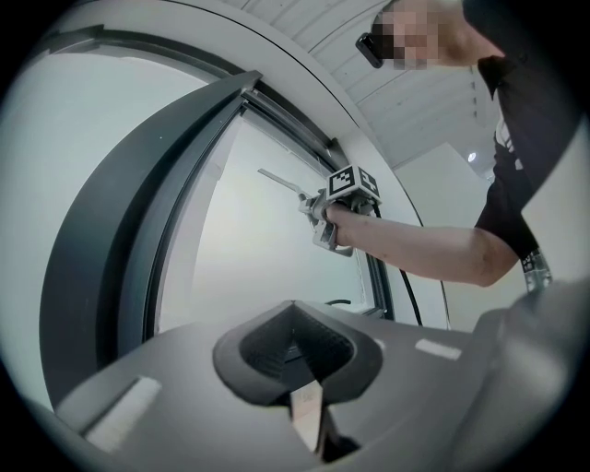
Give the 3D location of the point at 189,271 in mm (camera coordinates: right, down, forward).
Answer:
(-174, 58, 193)

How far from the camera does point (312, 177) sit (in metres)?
0.664

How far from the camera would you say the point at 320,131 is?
108.4cm

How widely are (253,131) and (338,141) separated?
900 millimetres

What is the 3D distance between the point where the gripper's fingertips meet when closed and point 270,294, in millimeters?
196

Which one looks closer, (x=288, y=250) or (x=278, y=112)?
(x=288, y=250)

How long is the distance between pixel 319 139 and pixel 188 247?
1.355 m

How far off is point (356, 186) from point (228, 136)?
422mm

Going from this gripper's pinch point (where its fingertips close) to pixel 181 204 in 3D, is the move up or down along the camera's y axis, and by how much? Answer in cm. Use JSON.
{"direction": "up", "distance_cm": 10.8}

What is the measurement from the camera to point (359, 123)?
108.7 cm

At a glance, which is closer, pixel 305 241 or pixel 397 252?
pixel 397 252

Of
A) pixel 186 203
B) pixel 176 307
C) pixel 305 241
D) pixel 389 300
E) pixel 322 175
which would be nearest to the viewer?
pixel 176 307

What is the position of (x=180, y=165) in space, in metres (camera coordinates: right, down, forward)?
(-0.175, -0.108, 0.162)

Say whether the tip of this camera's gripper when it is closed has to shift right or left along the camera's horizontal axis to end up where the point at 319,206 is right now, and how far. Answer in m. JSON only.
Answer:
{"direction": "right", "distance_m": 0.037}

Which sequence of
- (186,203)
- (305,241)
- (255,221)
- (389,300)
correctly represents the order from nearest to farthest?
(186,203) → (255,221) → (305,241) → (389,300)

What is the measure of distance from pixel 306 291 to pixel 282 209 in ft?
0.806

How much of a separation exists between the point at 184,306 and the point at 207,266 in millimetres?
76

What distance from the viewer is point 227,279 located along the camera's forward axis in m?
0.234

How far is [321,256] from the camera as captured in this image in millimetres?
460

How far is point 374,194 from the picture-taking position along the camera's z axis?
21.4 cm

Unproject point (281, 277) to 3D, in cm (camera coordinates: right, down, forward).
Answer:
(-3.3, 9.6, 32.0)

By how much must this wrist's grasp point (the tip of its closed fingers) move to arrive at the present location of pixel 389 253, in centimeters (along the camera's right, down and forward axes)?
(14.2, -2.7, 8.6)

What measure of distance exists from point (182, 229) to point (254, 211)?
6.80 inches

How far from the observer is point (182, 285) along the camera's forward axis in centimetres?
17.9

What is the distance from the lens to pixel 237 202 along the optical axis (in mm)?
312

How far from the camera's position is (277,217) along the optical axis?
389 millimetres

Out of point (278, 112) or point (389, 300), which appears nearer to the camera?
point (278, 112)
